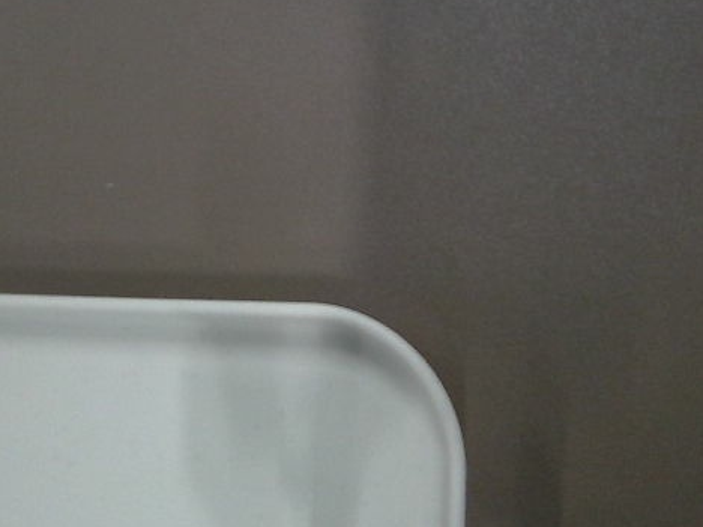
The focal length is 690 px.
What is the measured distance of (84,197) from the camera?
0.607 feet

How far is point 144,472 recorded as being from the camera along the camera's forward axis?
17.5cm

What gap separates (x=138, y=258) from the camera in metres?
0.18

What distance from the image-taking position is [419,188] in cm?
16.3

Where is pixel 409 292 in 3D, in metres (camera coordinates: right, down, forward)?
(0.014, 0.007, 0.163)

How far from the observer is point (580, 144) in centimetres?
15.4

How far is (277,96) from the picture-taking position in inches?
6.78

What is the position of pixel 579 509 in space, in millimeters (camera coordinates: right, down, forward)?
(50, 54, 152)

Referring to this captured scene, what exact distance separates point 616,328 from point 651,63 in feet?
0.19

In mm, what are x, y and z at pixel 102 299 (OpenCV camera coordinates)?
(-62, 9, 176)

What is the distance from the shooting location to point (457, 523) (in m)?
0.15

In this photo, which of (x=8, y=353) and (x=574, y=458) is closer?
(x=574, y=458)

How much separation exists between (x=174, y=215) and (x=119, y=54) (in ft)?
0.15

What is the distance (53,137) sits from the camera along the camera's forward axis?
0.19 metres

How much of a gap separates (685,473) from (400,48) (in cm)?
11.4

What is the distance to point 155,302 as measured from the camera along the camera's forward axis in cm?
17.2

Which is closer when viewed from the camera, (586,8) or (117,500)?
(586,8)

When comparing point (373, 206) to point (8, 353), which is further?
point (8, 353)

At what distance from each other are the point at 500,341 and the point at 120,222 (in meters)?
0.10

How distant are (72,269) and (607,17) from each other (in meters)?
0.15
